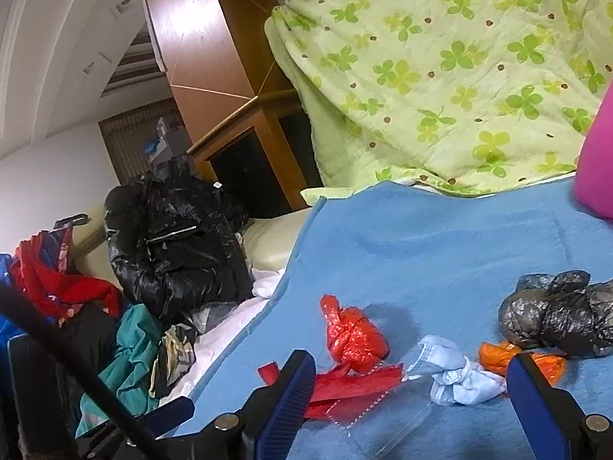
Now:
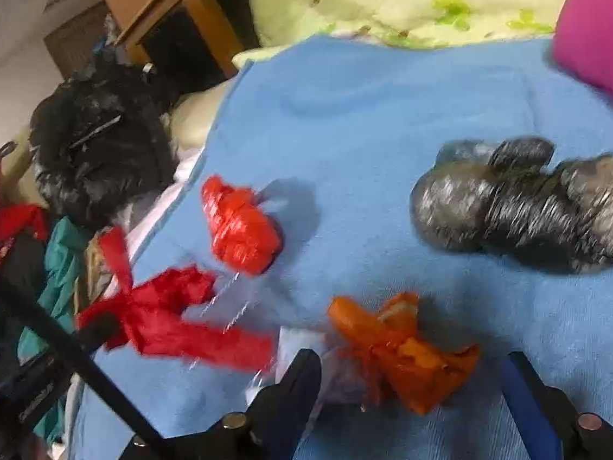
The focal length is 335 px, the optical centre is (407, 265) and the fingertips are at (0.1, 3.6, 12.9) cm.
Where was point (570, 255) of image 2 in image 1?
[592, 341]
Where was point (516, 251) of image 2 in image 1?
[560, 342]
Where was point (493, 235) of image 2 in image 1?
[547, 332]
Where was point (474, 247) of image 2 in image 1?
[536, 341]
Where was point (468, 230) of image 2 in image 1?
[532, 331]
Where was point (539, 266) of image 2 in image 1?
[574, 350]
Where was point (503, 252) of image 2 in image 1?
[554, 343]
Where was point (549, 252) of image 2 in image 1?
[579, 341]
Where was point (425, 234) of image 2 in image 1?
[507, 333]
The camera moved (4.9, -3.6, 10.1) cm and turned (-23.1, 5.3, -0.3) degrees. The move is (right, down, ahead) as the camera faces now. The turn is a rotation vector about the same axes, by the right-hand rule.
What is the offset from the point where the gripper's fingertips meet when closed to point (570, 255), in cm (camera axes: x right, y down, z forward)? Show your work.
Match in image 1: (592, 341)
Lens distortion: too large to triangulate
Depth: about 13.8 cm
Right of the camera: about 7.4 cm
Down from the camera: about -0.5 cm
From the fingertips = (right, down, depth) - fingertips = (7.4, -0.5, 13.8) - (0.1, 3.6, 12.9) = (7.3, -4.1, 0.9) cm
Between the fingers? no
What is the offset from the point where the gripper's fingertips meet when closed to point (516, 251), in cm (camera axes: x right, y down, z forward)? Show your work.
Match in image 1: (560, 342)
Lens distortion: too large to triangulate
Depth: about 15.0 cm
Right of the camera: about 5.1 cm
Down from the camera: about -0.7 cm
From the fingertips = (right, down, depth) - fingertips = (5.1, -0.7, 15.0) - (0.1, 3.6, 12.9) = (5.0, -4.3, 2.1) cm
Between the fingers? no
